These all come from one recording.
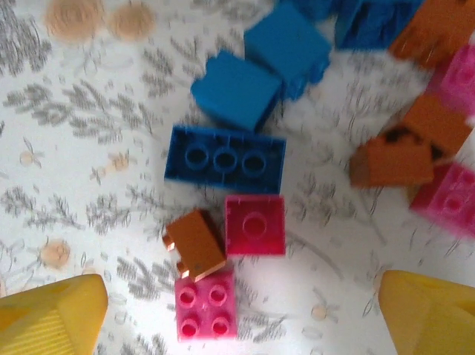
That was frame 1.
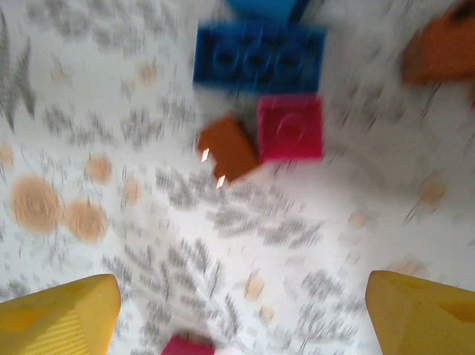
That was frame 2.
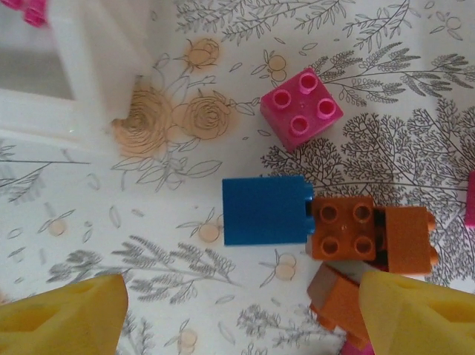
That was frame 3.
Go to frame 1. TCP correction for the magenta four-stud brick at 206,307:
left 18 millimeters and down 54 millimeters
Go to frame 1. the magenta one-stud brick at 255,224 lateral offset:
right 7 millimeters
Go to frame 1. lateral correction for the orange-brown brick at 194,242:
left
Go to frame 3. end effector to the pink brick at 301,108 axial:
81 millimeters
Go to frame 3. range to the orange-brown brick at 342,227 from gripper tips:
70 millimeters
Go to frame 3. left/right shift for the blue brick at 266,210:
right 11 millimeters
